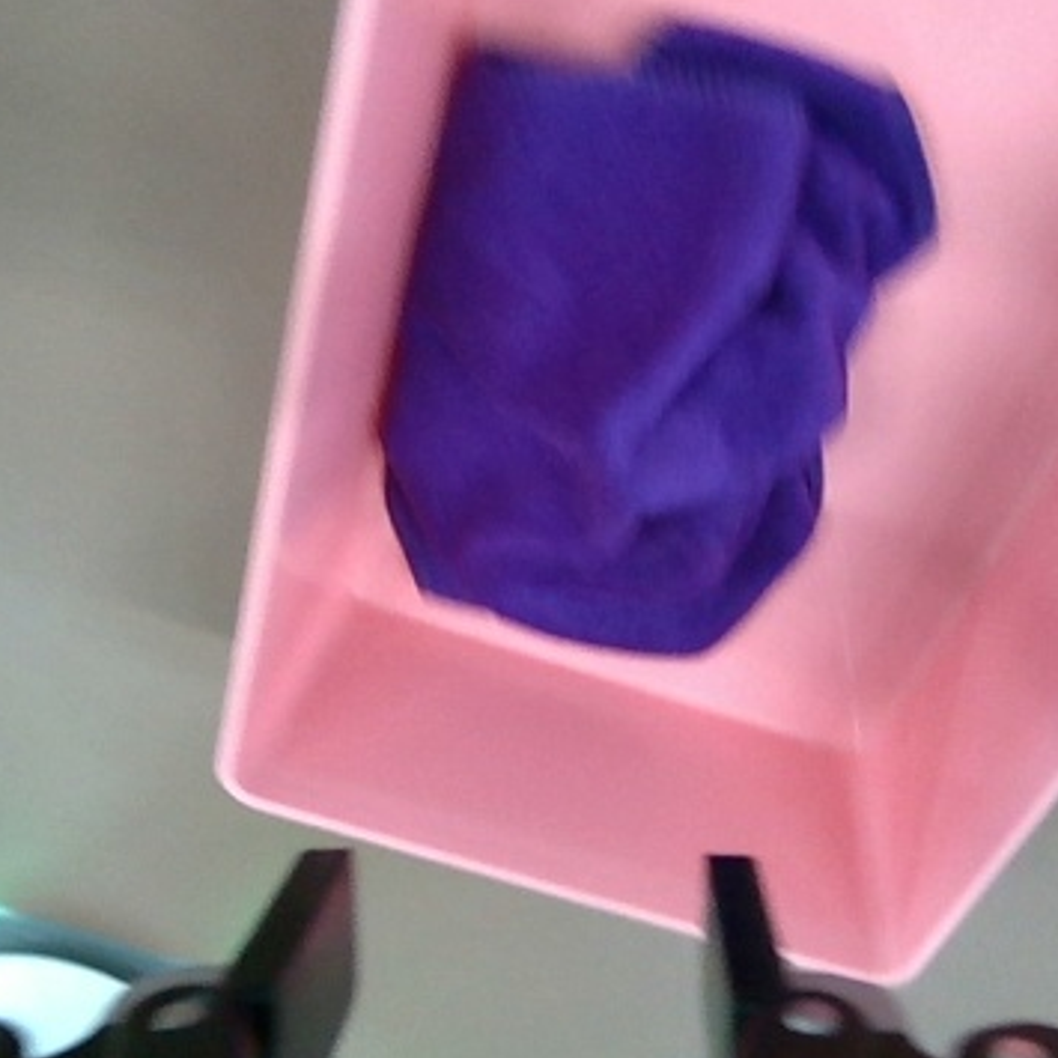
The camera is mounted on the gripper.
(1) Any idea how wide the cloth is?
Solution: approximately 14.2 cm
(2) Distance of the bin from the lens?
Solution: approximately 42.3 cm
(3) Checking: how far is the cloth from my camera right now?
Solution: approximately 35.8 cm
